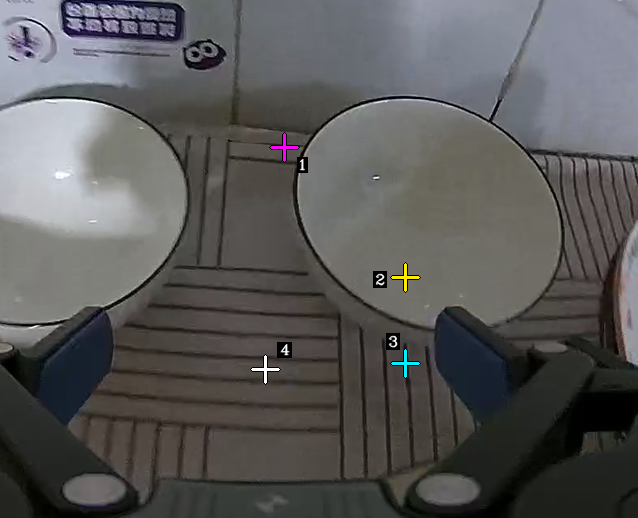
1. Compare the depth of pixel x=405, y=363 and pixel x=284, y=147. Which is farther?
Pixel x=284, y=147
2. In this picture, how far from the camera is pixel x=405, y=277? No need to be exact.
28 cm
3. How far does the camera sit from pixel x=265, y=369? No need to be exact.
26 cm
